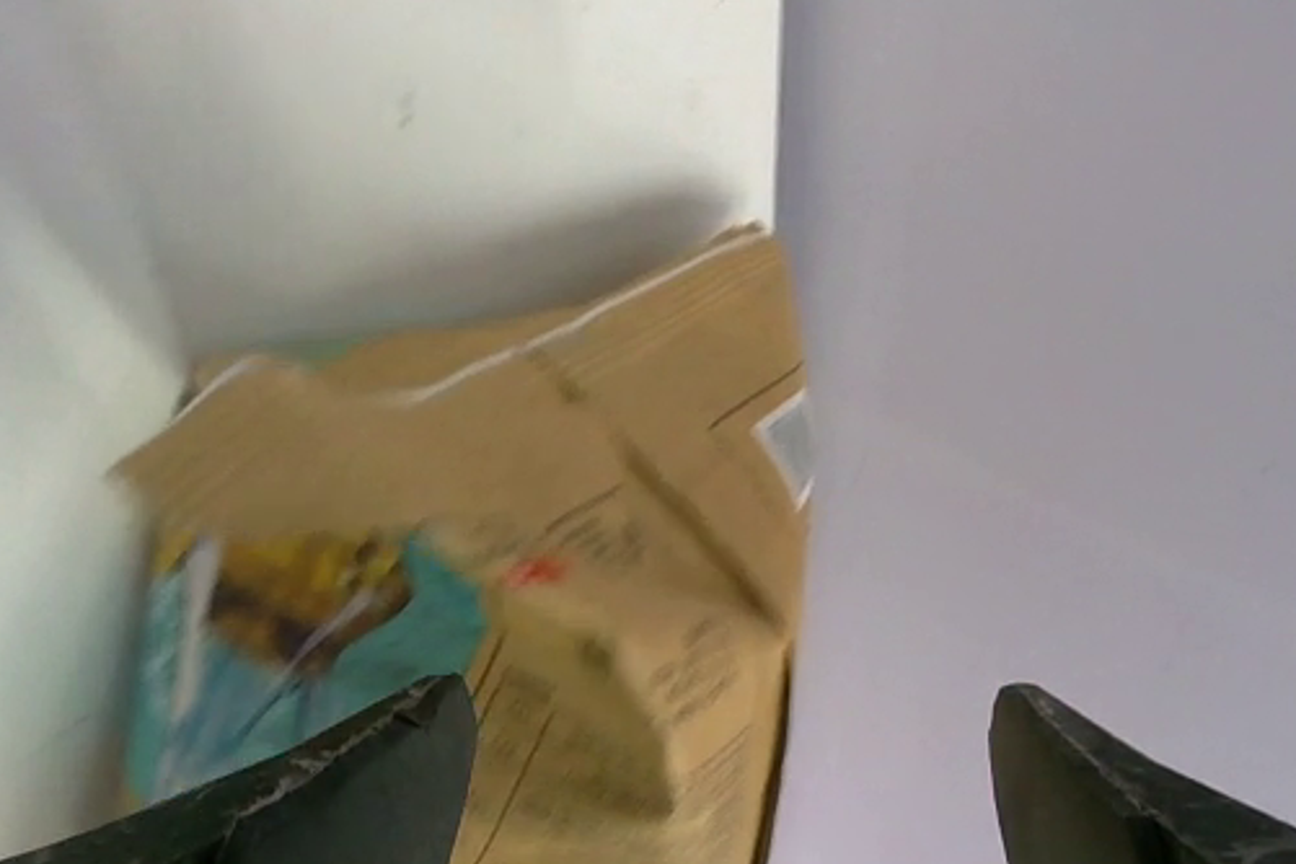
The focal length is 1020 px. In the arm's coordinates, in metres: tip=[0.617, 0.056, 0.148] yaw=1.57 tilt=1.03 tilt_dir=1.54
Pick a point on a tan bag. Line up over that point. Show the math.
Tan bag: pixel (601, 461)
Going straight down, the gripper lands at: (341, 490)
Error right in the image ≈ 0.044 m
Error up in the image ≈ -0.022 m (as if seen from straight overhead; perspective puts the point's pixel above the landing spot)
Image right, in the arm's axes = (cos(yaw), sin(yaw)) = (cos(1.57), sin(1.57)) = (0.001, 1.000)
Image up, in the arm's axes = (-sin(yaw), cos(yaw)) = (-1.000, 0.001)
Move = error right × image right + error up × image up = 0.044 × (0.001, 1.000) + (-0.022) × (-1.000, 0.001) = (0.022, 0.044) m
Target = tip + move = (0.617, 0.056) + (0.022, 0.044) = (0.639, 0.100) m
Length of the move = √(0.022² + 0.044²) = 0.049 m
Already lined up (within 0.02 m)? 0.049 ≥ 0.02, so no
